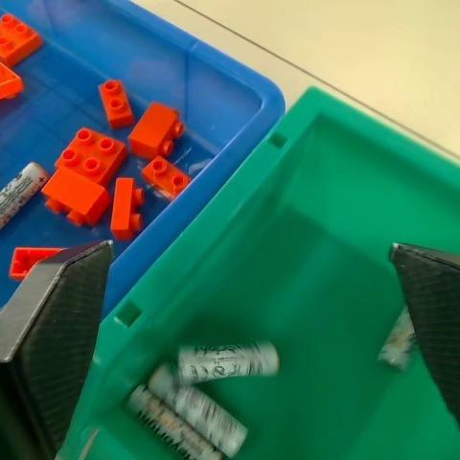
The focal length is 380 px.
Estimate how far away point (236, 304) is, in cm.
20.3
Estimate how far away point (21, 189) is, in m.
0.22
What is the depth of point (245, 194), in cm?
15.1
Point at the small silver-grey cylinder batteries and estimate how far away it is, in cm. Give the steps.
Pixel: (227, 360)
Opposite edges: (177, 366), (279, 360)
Size in the image = √((279 − 177)² + (366 − 360)²) = 102 px
Physical size ≈ 5.1 cm
Depth = focal length × physical size ÷ size in the image = 380 × 5.1 ÷ 102 = 19.0 cm
